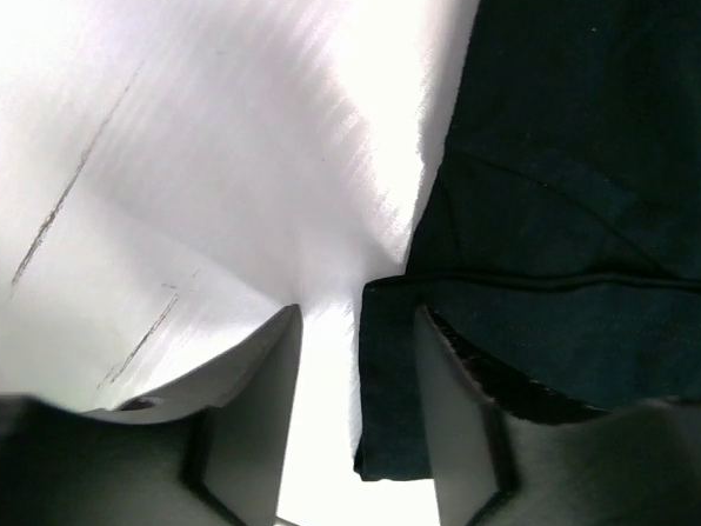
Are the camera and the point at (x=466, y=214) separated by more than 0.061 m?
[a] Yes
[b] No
[a] Yes
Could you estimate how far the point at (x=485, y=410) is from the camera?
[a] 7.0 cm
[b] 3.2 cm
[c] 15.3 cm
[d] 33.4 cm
[a] 7.0 cm
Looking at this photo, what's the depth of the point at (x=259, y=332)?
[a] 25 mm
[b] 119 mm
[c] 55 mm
[b] 119 mm
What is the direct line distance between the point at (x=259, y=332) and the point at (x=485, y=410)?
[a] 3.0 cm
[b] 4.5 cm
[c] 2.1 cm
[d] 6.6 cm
[d] 6.6 cm
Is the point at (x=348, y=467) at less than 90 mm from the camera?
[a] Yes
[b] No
[b] No
